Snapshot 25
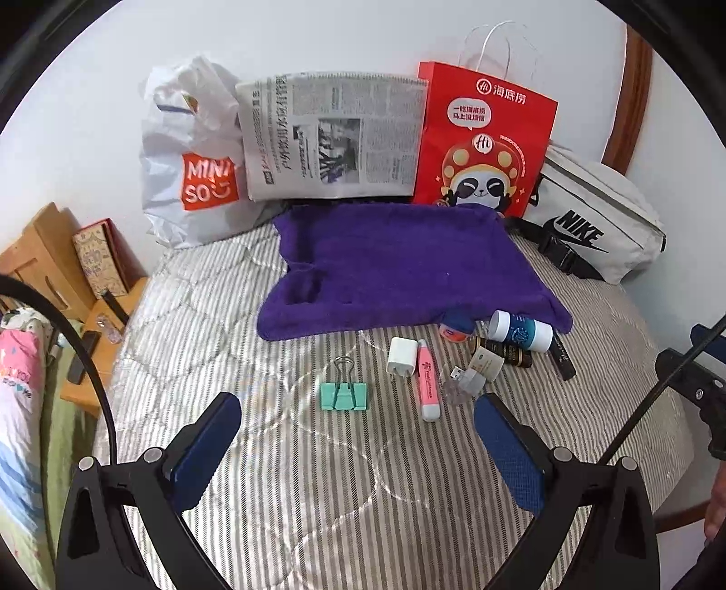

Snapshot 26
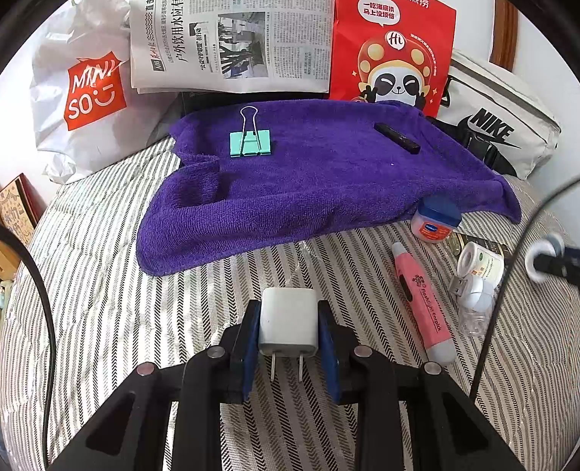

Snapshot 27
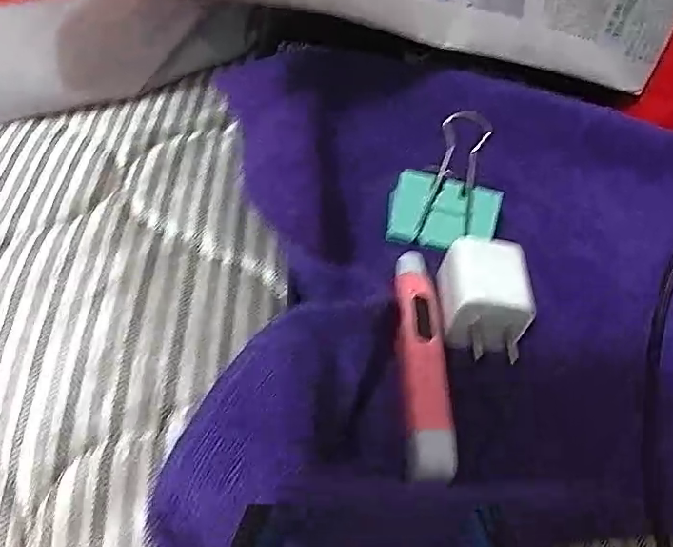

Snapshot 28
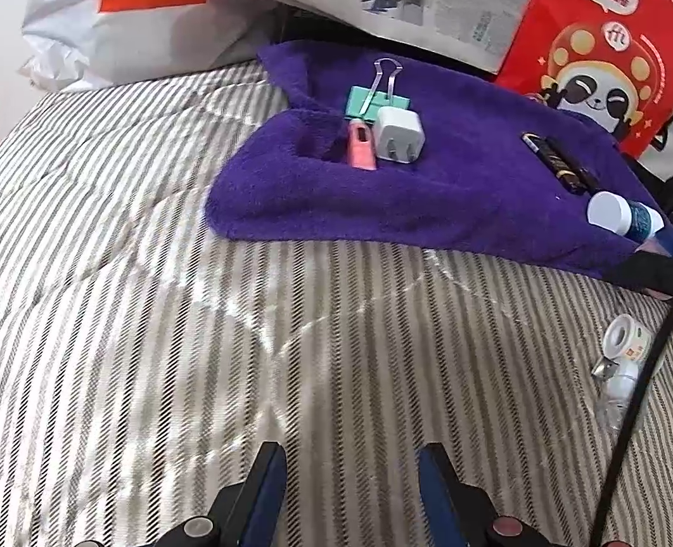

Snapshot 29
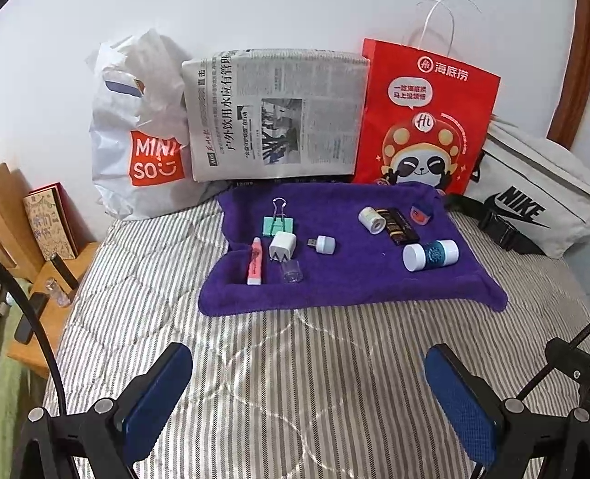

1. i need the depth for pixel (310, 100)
0.381 meters
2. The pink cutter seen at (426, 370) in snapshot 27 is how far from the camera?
0.171 meters
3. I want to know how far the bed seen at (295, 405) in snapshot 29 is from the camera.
0.233 meters
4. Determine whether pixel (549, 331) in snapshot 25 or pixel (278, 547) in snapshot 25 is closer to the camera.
pixel (278, 547) in snapshot 25
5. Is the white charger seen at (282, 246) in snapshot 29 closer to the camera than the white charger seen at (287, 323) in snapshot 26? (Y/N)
N
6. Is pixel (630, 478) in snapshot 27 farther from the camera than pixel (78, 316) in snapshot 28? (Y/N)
Y
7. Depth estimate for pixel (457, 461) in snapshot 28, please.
0.129 meters
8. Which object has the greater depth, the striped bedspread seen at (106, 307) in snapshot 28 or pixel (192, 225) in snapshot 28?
pixel (192, 225) in snapshot 28
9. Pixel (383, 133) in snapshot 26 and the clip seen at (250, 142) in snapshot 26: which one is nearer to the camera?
the clip seen at (250, 142) in snapshot 26
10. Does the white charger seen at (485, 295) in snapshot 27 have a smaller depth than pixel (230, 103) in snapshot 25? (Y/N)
Y
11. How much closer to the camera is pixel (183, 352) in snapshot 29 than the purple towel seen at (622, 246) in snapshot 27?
0.161 meters
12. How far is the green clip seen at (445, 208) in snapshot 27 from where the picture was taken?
0.224 meters
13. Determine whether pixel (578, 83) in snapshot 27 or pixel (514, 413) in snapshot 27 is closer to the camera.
pixel (514, 413) in snapshot 27
